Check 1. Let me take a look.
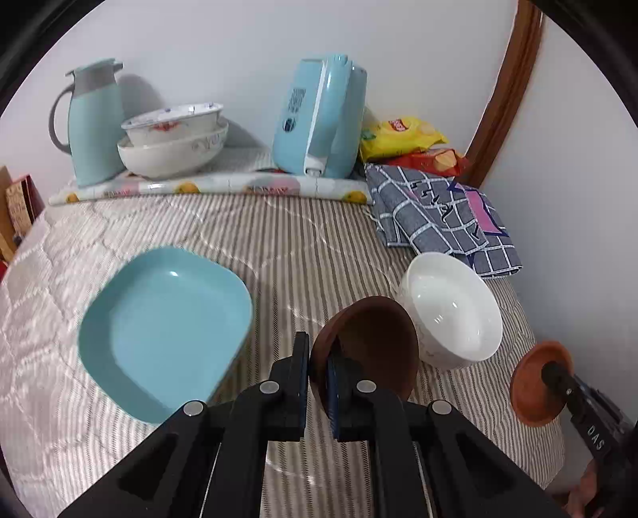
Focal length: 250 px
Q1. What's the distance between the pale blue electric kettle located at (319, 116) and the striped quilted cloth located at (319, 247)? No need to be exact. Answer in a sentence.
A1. Going straight from the pale blue electric kettle located at (319, 116) to the striped quilted cloth located at (319, 247) covers 16 centimeters.

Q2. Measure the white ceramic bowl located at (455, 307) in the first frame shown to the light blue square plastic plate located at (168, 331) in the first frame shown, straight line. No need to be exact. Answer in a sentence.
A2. distance from the white ceramic bowl located at (455, 307) in the first frame shown to the light blue square plastic plate located at (168, 331) in the first frame shown is roughly 29 centimeters

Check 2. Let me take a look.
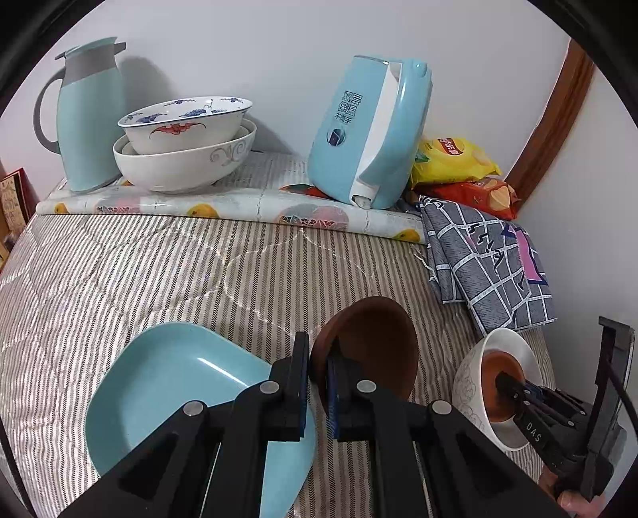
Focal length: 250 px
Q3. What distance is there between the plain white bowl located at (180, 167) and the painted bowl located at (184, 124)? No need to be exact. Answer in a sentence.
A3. In the real scene, the plain white bowl located at (180, 167) and the painted bowl located at (184, 124) are separated by 5 centimeters, point to point.

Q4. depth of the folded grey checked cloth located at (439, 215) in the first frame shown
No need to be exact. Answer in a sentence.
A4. Relative to the camera, the folded grey checked cloth located at (439, 215) in the first frame shown sits at a depth of 33 centimeters.

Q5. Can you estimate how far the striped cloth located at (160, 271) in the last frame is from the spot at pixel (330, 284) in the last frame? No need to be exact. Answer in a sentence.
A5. A string stretched from the spot at pixel (330, 284) in the last frame to the striped cloth located at (160, 271) in the last frame would measure 17 centimeters.

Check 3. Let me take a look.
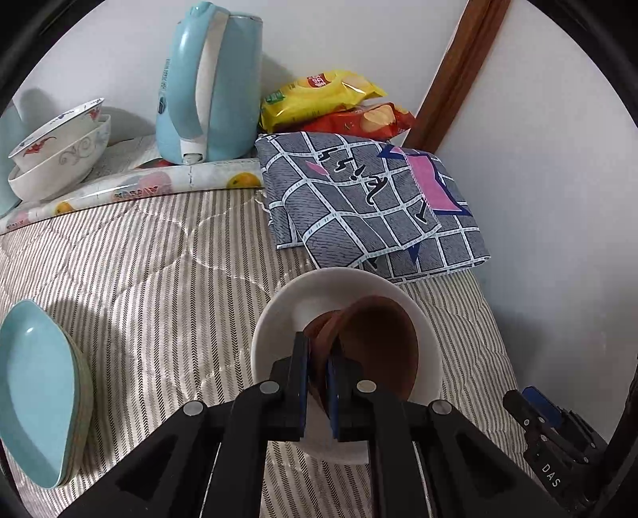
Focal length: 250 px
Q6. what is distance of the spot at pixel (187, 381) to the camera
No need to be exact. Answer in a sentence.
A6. The photo places the spot at pixel (187, 381) at a depth of 15 centimeters.

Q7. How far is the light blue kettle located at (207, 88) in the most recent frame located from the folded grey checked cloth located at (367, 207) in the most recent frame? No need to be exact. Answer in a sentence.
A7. From the light blue kettle located at (207, 88) in the most recent frame to the folded grey checked cloth located at (367, 207) in the most recent frame it is 22 centimeters.

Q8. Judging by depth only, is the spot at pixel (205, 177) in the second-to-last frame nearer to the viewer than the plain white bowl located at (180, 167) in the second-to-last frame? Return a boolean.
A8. false

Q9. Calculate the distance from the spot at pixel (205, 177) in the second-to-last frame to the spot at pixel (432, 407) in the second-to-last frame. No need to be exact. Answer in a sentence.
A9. The direct distance between the spot at pixel (205, 177) in the second-to-last frame and the spot at pixel (432, 407) in the second-to-last frame works out to 28 centimeters.

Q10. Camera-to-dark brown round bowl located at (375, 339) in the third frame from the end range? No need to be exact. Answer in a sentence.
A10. The range from the camera to the dark brown round bowl located at (375, 339) in the third frame from the end is 13 centimeters.

